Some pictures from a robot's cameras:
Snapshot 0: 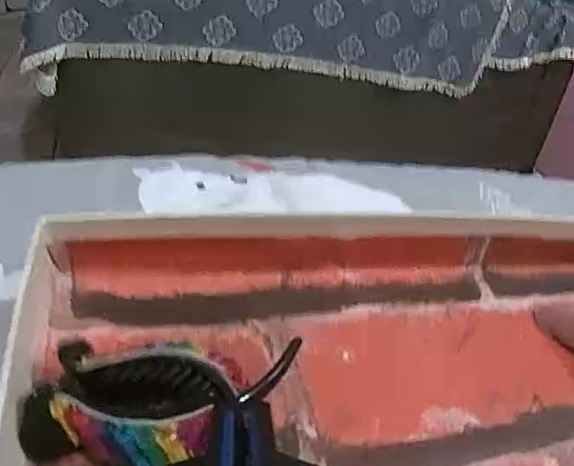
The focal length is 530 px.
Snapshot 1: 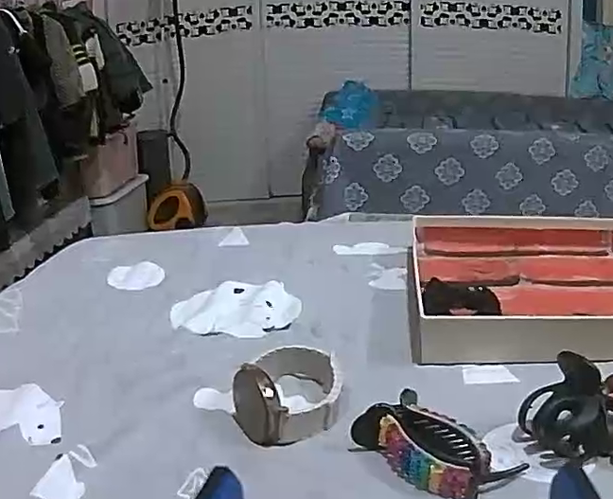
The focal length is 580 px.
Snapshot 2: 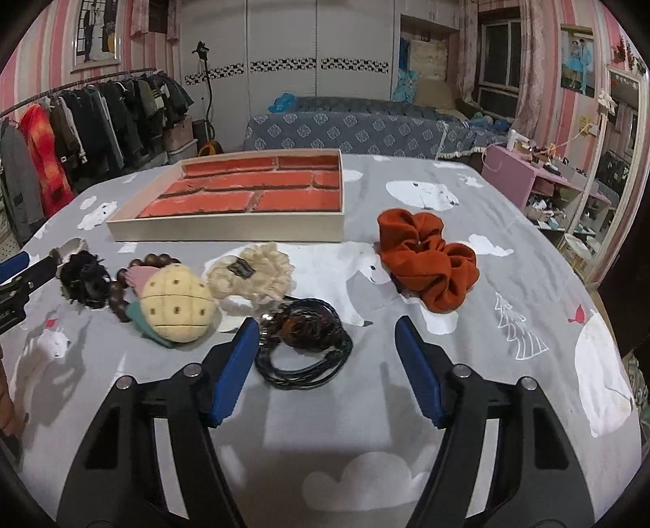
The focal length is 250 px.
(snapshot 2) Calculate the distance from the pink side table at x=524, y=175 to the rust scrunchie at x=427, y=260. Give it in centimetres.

About 155.0 cm

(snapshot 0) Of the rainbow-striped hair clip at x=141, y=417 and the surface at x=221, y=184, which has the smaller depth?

The rainbow-striped hair clip at x=141, y=417

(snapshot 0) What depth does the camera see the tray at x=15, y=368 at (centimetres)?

About 15.0 cm

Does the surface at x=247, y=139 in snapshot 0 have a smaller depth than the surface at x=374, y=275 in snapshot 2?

No

